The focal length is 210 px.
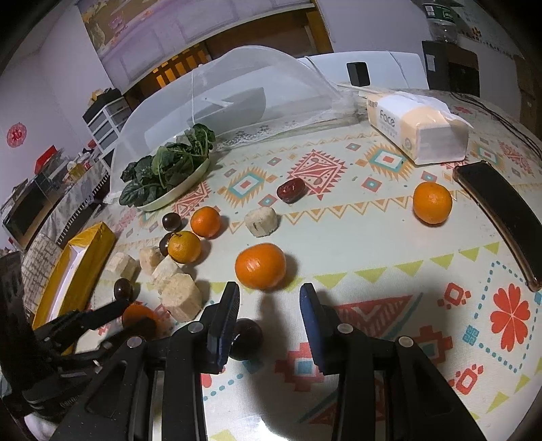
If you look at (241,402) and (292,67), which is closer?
(241,402)

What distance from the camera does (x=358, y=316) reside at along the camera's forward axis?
116 mm

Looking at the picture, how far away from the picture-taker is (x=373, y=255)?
0.140 meters

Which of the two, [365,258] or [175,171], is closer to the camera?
[365,258]

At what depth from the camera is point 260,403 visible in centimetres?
9.7

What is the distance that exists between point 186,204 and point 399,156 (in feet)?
0.965

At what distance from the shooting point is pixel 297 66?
27.4 cm

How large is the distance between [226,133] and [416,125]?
0.314 meters

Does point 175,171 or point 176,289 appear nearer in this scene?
point 176,289

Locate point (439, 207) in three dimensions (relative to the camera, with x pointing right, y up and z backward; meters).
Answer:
(0.129, 0.020, -0.116)

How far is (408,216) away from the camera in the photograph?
14.9 centimetres

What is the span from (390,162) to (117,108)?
1716mm

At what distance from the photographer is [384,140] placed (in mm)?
236

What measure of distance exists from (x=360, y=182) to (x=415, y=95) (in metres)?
0.189

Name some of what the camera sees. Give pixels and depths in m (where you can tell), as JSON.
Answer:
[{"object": "tissue pack", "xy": [416, 129], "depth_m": 0.150}, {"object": "mesh food cover", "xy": [257, 78]}, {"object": "patterned tablecloth", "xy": [372, 244], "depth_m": 0.146}]

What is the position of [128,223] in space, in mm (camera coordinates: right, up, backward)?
(-262, 21, -330)

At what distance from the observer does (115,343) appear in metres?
0.102

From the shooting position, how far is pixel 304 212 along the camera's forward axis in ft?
0.636
